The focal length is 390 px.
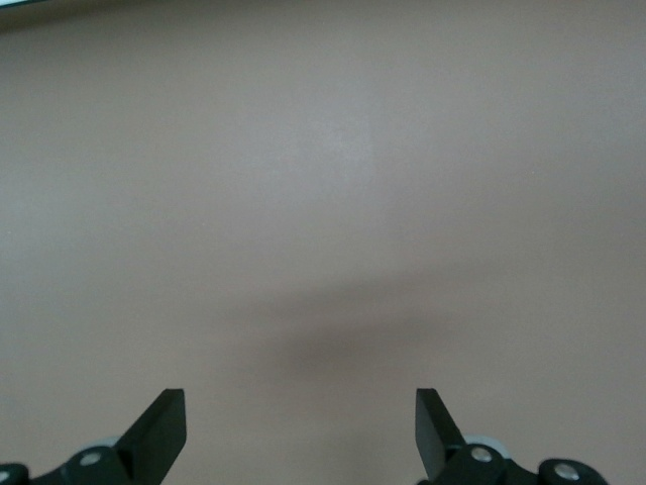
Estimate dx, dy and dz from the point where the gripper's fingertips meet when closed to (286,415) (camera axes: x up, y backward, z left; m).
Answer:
(-0.204, -0.451, 0.053)

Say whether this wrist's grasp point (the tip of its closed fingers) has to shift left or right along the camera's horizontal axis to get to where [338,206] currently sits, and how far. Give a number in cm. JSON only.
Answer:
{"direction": "right", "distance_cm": 2.9}

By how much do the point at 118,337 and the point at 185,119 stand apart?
353mm

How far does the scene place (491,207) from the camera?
0.569m

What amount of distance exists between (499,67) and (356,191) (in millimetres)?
264

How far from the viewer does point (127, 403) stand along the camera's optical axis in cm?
62.3

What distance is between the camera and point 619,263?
0.570 meters

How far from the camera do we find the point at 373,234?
580 mm

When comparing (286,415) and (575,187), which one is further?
(286,415)

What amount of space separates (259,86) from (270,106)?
0.105 ft

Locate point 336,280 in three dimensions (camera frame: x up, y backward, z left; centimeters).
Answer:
(-5.0, -59.0, -1.6)

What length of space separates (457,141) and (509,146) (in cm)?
7.4

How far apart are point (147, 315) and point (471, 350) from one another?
0.502 m

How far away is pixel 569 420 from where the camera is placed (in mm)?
598

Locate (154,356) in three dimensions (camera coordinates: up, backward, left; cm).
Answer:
(-17.2, -61.3, 27.0)

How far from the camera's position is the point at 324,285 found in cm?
59.1

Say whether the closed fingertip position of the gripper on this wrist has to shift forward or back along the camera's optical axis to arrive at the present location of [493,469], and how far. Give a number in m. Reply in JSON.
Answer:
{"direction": "back", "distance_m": 0.066}

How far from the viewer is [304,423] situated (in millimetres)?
616

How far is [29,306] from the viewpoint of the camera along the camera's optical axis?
2.008ft

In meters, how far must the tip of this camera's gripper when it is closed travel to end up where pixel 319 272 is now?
0.426

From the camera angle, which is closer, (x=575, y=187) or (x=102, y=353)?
(x=575, y=187)

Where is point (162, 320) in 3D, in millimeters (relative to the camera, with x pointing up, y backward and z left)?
(-115, -607, 255)

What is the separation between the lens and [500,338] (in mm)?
589

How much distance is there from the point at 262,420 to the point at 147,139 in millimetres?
466
